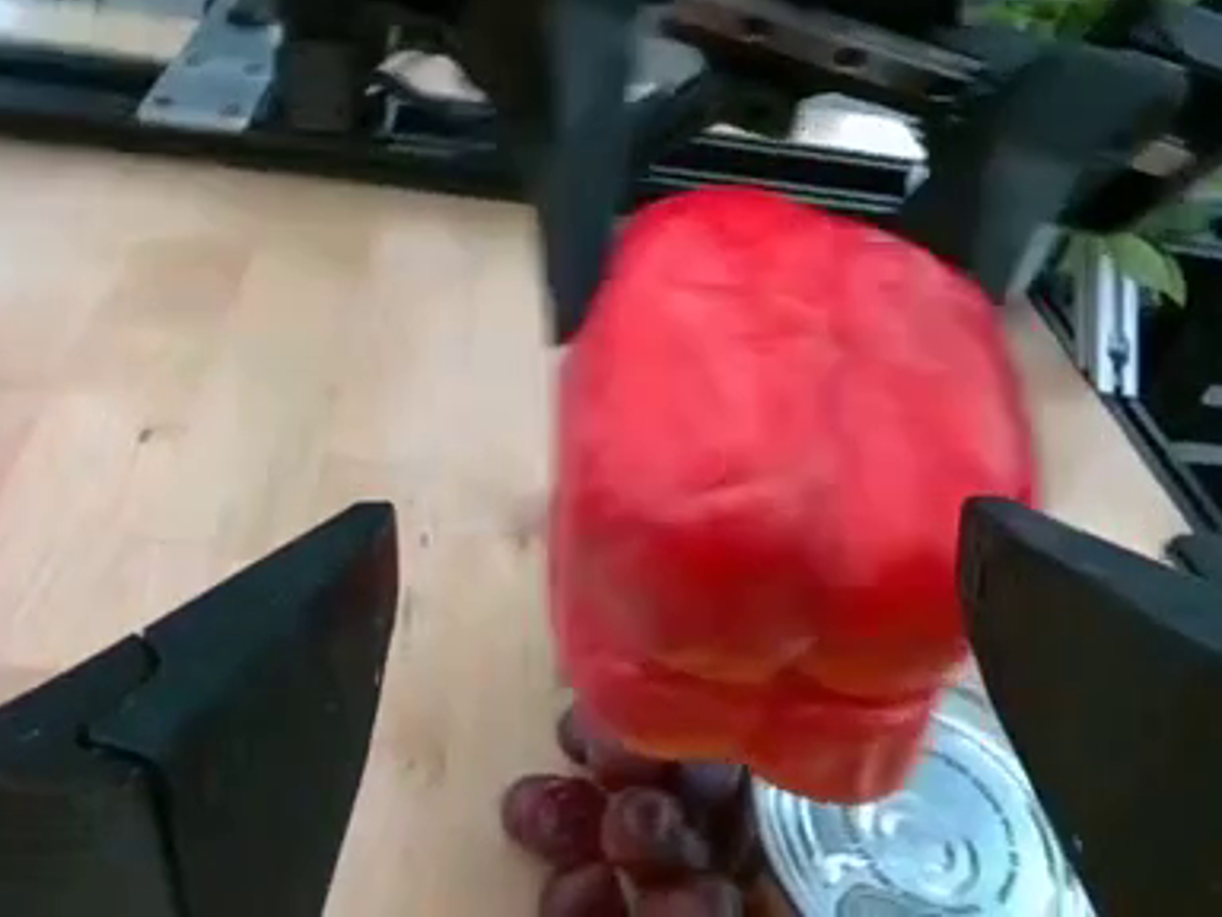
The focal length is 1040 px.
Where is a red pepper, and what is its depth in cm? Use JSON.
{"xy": [787, 386], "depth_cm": 13.1}
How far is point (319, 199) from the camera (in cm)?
47.6
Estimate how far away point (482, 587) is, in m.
0.31
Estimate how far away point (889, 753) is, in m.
0.13
